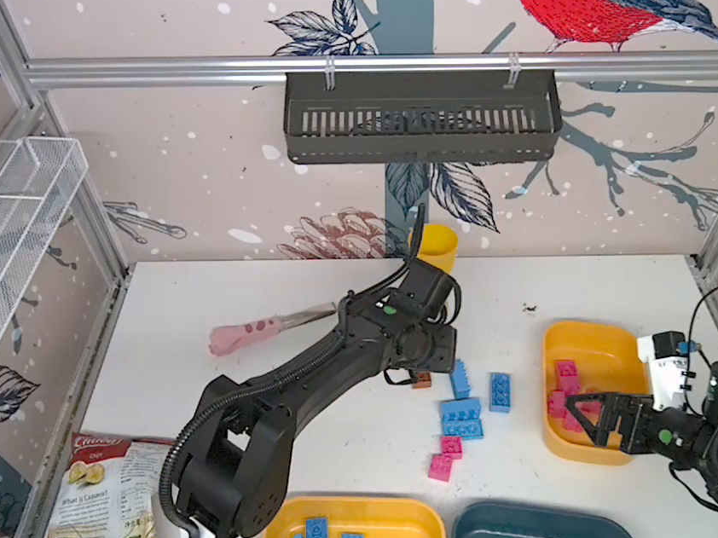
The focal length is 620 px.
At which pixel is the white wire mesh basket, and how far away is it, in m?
(40, 174), 0.955 m
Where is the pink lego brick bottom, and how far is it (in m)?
(439, 468), 0.943 m
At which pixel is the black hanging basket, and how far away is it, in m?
(369, 122), 1.094 m
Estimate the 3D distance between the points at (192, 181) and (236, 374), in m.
0.37
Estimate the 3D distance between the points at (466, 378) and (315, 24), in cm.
61.5
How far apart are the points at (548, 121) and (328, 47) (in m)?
0.36
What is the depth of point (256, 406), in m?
0.57
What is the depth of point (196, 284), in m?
1.24
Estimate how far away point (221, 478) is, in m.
0.56
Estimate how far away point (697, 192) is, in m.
1.18
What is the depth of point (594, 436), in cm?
72.9
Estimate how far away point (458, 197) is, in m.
1.19
